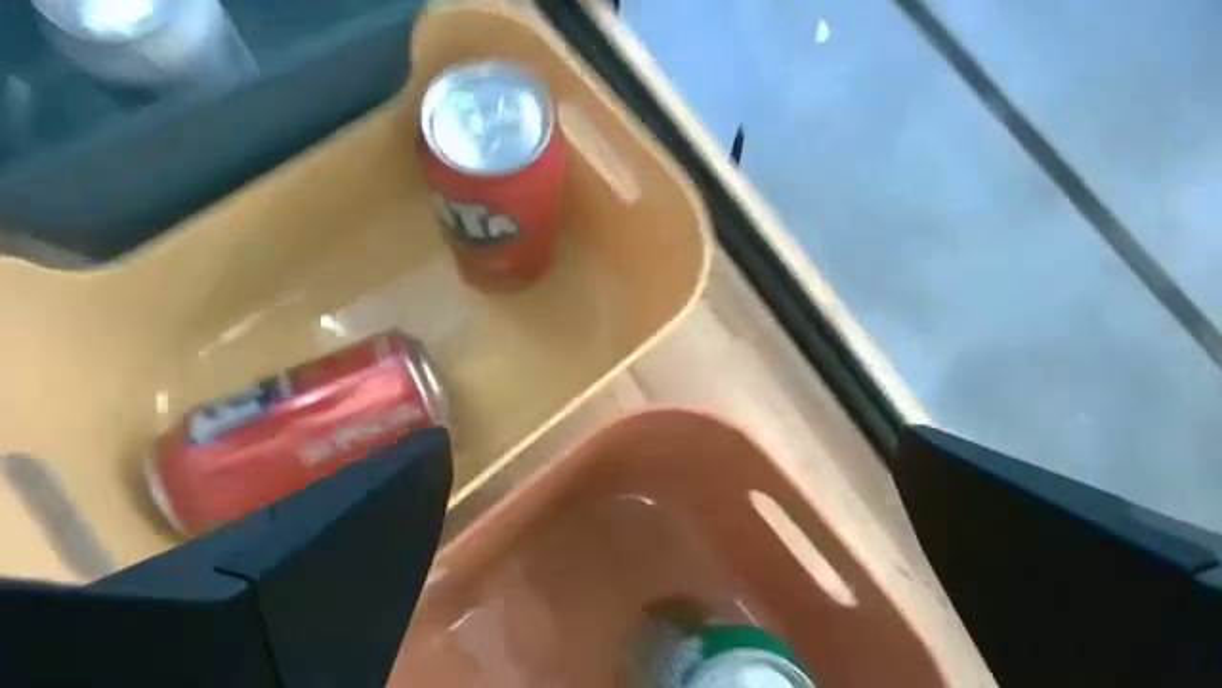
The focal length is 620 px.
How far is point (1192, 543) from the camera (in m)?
0.06
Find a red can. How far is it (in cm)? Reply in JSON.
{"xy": [264, 440], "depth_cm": 27.0}
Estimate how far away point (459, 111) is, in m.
0.26
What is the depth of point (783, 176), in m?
1.43
